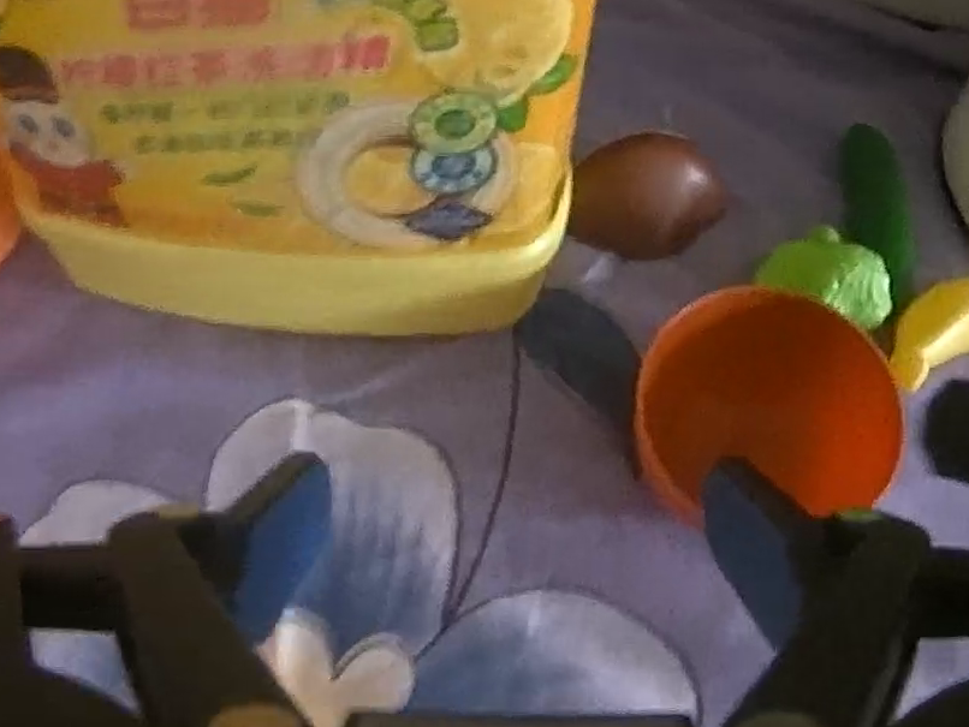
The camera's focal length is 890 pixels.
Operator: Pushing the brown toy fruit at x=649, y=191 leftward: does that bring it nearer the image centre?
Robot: yes
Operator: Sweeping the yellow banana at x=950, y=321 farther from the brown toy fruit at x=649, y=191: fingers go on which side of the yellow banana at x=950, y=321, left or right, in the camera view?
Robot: left
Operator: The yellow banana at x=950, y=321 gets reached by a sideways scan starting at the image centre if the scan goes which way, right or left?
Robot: right
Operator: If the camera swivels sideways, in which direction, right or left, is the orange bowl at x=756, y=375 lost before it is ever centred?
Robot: left
